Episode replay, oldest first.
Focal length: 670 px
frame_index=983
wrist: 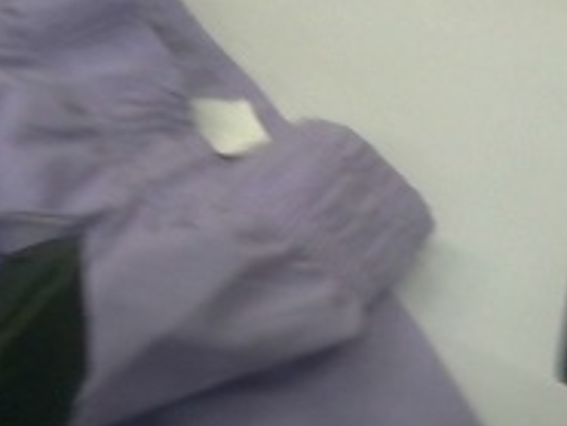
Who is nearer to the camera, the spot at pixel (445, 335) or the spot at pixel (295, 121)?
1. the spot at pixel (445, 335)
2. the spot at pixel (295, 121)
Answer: 1. the spot at pixel (445, 335)
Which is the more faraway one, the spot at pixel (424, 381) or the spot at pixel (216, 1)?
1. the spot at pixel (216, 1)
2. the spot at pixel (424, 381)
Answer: 1. the spot at pixel (216, 1)
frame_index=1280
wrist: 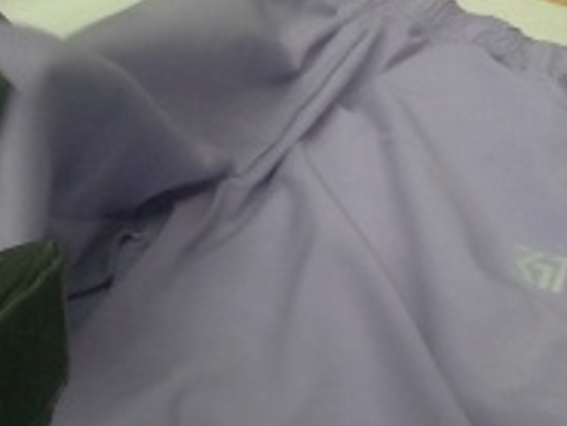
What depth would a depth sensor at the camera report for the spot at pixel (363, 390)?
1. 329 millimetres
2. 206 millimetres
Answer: 2. 206 millimetres
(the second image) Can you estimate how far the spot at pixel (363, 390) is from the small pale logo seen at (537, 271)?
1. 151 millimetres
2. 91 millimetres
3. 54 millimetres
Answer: 2. 91 millimetres
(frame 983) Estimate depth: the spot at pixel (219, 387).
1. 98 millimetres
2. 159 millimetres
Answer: 2. 159 millimetres
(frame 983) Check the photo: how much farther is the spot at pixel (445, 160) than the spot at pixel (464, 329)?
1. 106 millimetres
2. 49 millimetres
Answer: 2. 49 millimetres
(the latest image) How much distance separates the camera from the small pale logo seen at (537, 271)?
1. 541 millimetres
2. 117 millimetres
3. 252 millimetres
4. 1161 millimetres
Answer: 3. 252 millimetres
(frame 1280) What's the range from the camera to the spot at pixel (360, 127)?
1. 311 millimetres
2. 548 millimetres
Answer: 1. 311 millimetres
